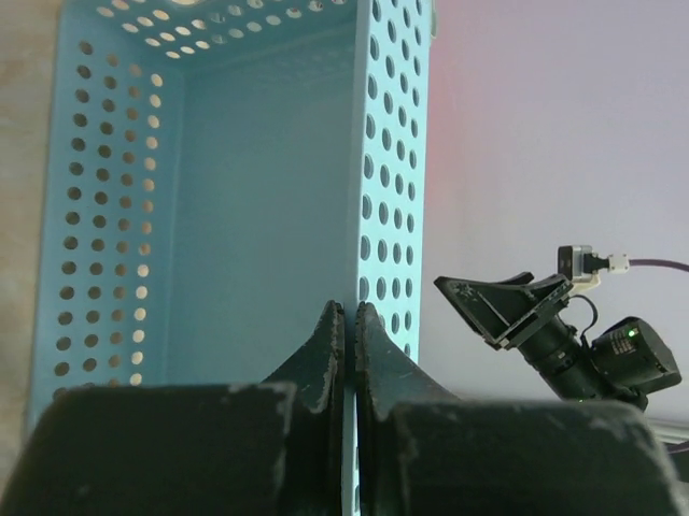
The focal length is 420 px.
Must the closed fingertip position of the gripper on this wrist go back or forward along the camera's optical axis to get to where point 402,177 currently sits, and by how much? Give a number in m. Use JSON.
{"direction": "forward", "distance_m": 0.028}

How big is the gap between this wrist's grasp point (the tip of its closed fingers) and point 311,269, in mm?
79

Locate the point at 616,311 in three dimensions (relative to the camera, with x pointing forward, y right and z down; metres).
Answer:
(0.769, 0.492, 0.097)

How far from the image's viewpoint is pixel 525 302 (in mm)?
434

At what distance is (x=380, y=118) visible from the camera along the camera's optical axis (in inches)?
6.27

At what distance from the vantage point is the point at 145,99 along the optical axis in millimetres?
254

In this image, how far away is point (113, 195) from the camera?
24.0 centimetres

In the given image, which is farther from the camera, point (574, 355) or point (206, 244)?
point (574, 355)

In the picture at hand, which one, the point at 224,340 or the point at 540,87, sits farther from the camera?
the point at 540,87

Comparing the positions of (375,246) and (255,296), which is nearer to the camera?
(375,246)

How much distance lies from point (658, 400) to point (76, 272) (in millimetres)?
932

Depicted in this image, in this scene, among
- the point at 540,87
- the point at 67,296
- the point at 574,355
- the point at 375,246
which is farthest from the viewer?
the point at 540,87

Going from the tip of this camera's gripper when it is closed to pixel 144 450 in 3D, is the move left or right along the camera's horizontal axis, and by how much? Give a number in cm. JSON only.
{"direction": "left", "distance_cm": 1.7}

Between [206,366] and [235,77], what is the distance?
0.18 m

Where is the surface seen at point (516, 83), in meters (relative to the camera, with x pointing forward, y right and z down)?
(0.666, 0.265, -0.280)

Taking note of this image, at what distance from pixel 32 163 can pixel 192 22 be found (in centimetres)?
11.8

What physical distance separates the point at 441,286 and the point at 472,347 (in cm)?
49.0

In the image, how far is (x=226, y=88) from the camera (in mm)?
257

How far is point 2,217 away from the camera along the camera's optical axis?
0.711ft

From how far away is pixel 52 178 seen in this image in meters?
0.21

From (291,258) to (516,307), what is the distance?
0.29m

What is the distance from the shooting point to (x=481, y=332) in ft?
1.44

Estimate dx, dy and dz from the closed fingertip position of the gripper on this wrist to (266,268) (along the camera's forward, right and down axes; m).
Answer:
(0.088, -0.048, -0.014)

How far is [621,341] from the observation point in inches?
16.69

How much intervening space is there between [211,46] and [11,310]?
0.604 ft

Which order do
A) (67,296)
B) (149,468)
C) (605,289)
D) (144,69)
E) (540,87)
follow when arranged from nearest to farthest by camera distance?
(149,468) → (67,296) → (144,69) → (540,87) → (605,289)

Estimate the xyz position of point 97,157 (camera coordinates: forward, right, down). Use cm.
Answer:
(23.2, -14.1, -5.7)
